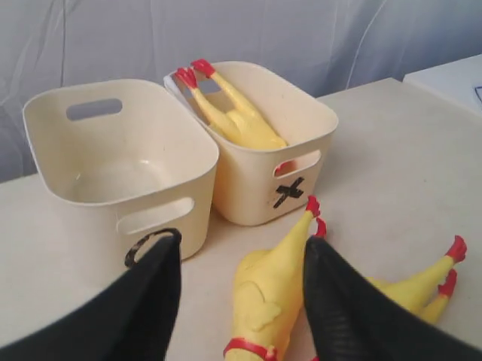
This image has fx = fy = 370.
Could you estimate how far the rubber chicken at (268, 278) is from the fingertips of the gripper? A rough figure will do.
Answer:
10 in
